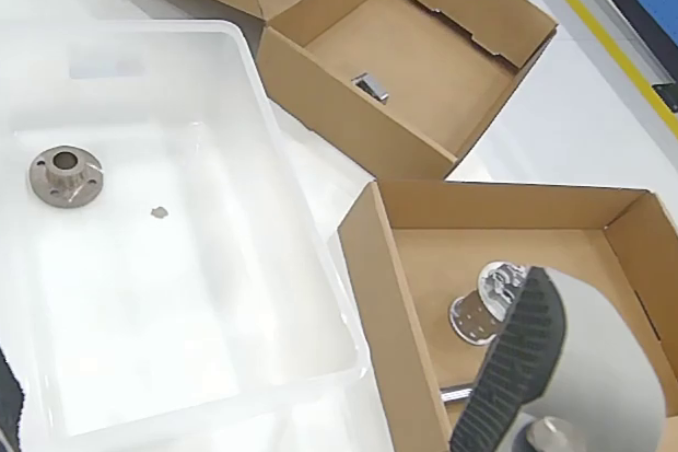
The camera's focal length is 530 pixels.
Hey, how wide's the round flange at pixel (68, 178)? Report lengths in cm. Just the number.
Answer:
5.3
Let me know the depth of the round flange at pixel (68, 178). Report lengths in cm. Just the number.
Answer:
39.0
